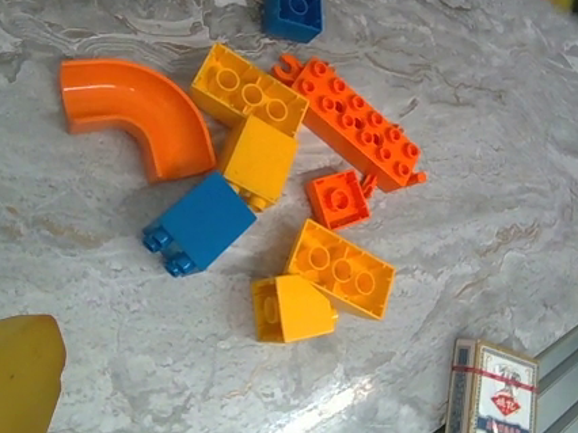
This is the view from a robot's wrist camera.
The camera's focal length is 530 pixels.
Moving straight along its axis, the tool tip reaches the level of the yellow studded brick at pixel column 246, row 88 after 211 millimeters.
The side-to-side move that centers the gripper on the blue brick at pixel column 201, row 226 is 58 millimeters left.
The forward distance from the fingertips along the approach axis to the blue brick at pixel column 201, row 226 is 139 millimeters.
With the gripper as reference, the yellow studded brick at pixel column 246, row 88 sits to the left.
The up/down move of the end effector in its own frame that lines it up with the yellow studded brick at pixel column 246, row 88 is 29 millimeters down.
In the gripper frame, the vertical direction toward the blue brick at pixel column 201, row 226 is down.
